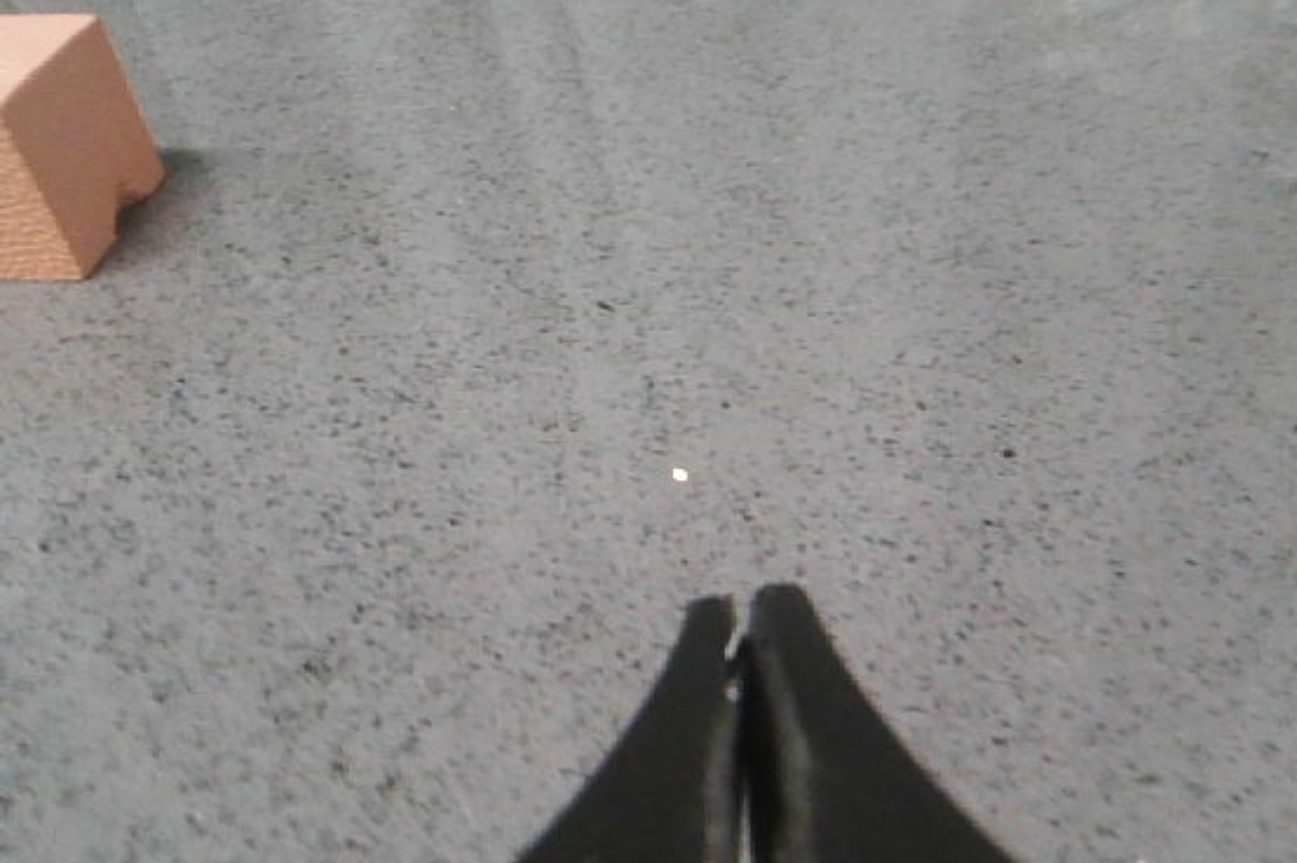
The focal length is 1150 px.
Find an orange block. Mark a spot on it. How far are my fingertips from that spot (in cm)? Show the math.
Where the fingertips would meet: pixel (772, 681), depth ≈ 11.7 cm
Orange block: pixel (80, 158), depth ≈ 35.7 cm
Ahead = object depth - fingertip depth = 35.7 - 11.7 = 24.0 cm
Right of the fingertips ≈ -20.6 cm
Down from the fingertips ≈ -9.5 cm
Straight-line distance = sqrt(ahead^2 + right^2 + down^2) = sqrt(24.0^2 + (-20.6)^2 + (-9.5)^2) = 33.0 cm
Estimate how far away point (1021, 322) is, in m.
0.333
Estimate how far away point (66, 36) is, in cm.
35.3
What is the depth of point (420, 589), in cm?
26.6
